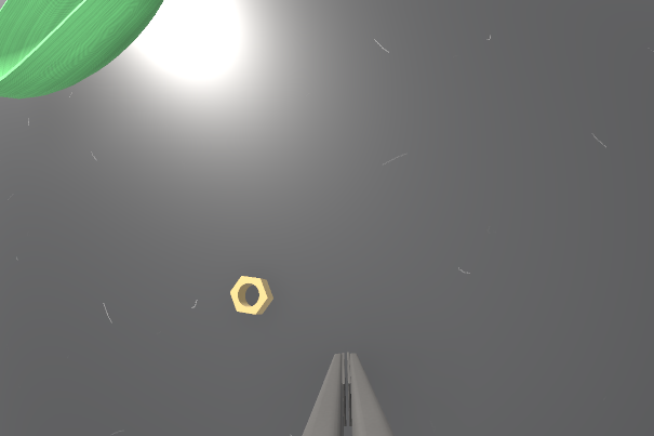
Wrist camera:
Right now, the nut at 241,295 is 4.7 cm from the gripper tips.
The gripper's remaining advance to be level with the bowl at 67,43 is 1.9 cm.
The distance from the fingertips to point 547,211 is 9.5 cm.
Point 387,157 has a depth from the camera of 13.1 cm.
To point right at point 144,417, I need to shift 8.8 cm to the left and 3.2 cm down.
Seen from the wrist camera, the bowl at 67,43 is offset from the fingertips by 12.3 cm to the left.
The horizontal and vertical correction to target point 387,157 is 1.6 cm to the right and 7.2 cm up.
